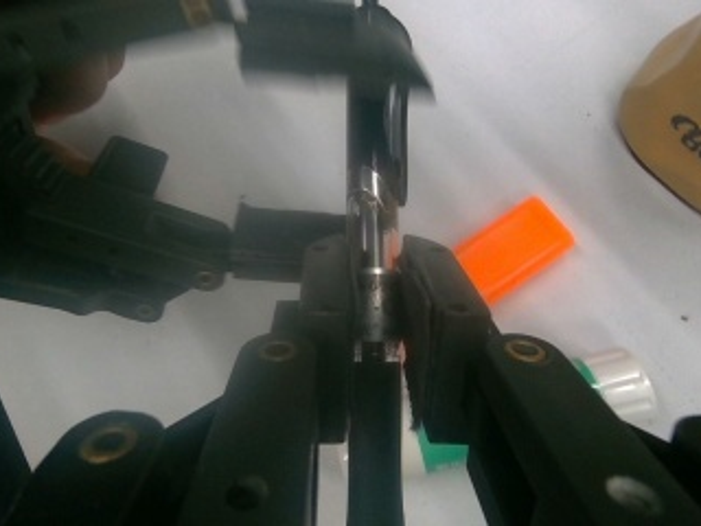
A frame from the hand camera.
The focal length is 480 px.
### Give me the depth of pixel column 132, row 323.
Roughly 195 millimeters from the viewpoint.

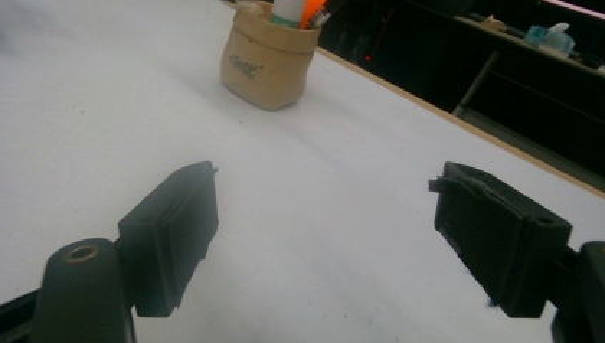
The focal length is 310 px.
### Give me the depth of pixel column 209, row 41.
Roughly 407 millimeters from the viewpoint.

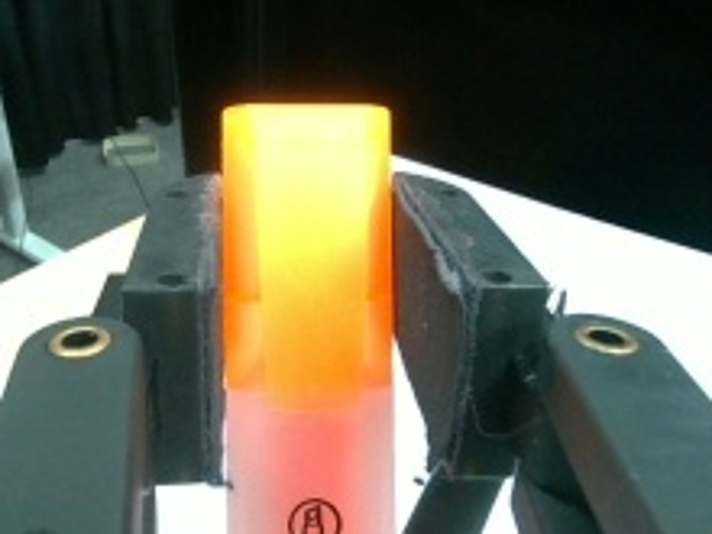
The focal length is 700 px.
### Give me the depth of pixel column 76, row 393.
Roughly 64 millimeters from the viewpoint.

